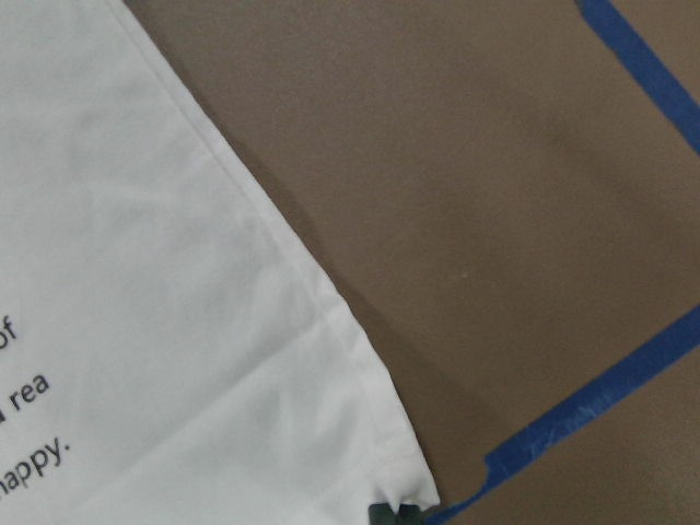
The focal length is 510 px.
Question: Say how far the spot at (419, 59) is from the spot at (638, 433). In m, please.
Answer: Approximately 0.143 meters.

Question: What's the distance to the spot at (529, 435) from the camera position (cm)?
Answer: Approximately 16.4 centimeters.

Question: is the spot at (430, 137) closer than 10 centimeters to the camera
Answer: Nope.

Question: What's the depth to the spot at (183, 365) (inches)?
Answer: Approximately 7.0 inches.

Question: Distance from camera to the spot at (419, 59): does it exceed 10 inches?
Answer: Nope.

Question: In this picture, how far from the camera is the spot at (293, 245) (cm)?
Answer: Approximately 17.6 centimeters.

